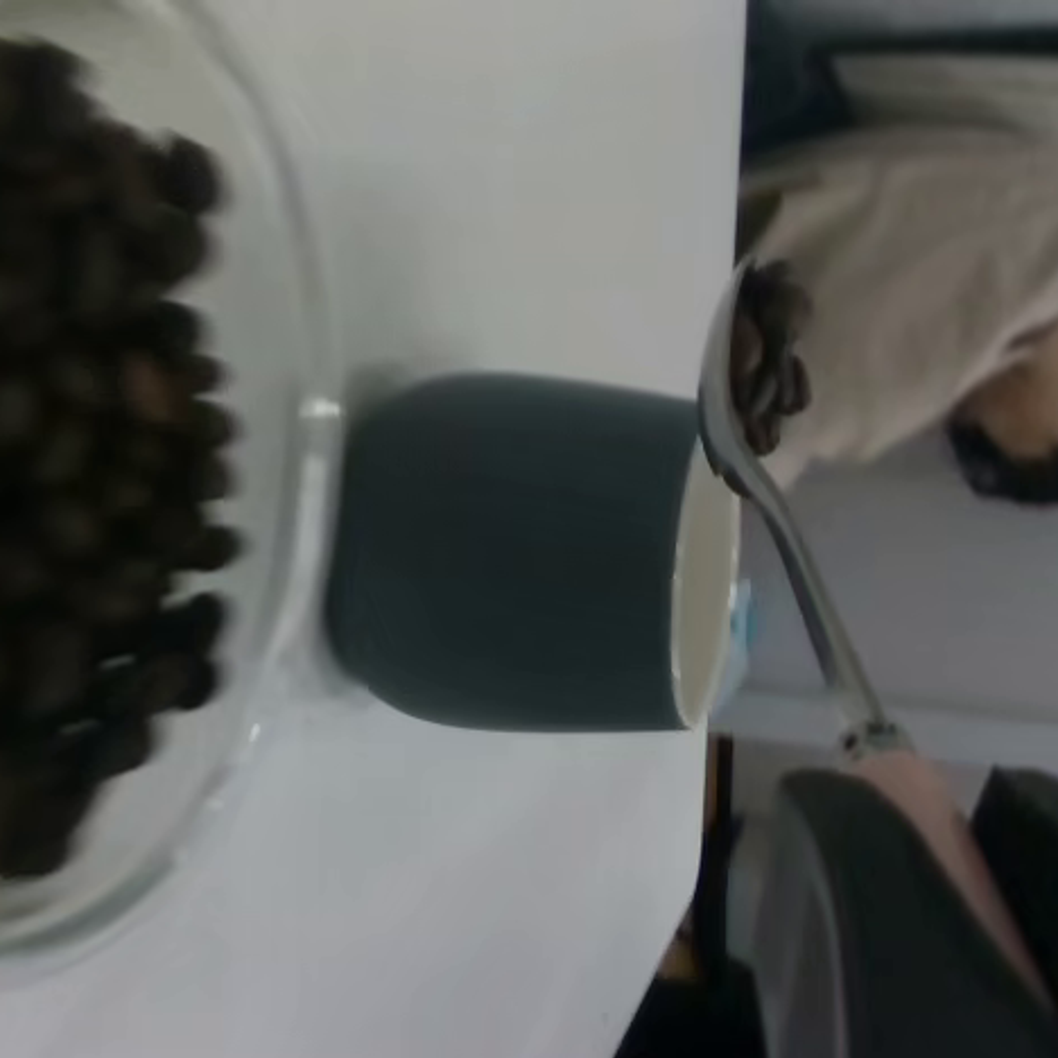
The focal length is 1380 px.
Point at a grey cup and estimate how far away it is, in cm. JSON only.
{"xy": [516, 552], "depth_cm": 32.1}
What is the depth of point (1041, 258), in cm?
116.5
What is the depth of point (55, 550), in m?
0.13
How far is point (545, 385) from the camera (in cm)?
35.3
